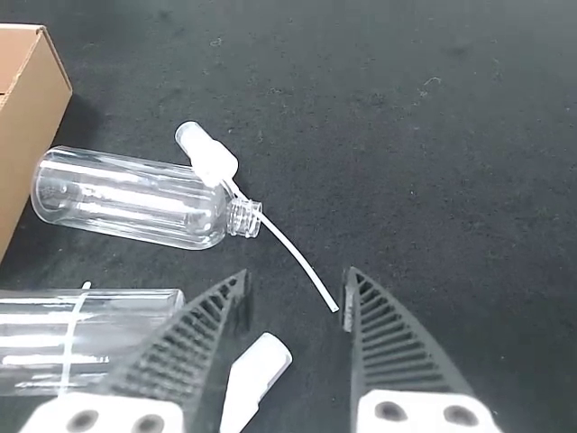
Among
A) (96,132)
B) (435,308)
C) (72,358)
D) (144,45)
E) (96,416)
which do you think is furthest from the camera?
(144,45)

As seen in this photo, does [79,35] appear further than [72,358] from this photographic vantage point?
Yes

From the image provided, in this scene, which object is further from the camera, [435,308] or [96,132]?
[96,132]

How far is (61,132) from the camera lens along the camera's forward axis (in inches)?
10.59

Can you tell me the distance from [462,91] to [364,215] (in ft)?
0.439

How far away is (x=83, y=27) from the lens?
1.106 ft

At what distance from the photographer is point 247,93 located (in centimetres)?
29.1

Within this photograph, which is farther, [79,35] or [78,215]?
[79,35]

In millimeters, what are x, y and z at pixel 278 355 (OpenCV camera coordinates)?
(-2, 64, 182)

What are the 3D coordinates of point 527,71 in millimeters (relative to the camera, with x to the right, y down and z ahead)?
(182, -104, 304)

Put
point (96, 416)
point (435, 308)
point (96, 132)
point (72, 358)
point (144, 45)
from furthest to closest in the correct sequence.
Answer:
point (144, 45), point (96, 132), point (435, 308), point (72, 358), point (96, 416)

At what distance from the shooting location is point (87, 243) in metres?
0.221

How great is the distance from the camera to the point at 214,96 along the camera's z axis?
0.949 feet

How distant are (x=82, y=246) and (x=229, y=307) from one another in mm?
143

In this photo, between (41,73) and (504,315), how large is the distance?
0.967 feet

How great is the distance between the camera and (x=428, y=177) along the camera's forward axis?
247mm

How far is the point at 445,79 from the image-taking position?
0.299 m

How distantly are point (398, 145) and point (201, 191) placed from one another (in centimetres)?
13.3

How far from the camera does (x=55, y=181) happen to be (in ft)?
0.668

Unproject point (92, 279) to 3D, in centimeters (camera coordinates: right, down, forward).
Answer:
(-9.7, 3.4, 20.9)

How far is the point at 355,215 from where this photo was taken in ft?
0.759

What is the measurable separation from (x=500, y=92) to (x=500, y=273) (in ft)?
0.484

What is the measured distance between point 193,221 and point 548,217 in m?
0.196
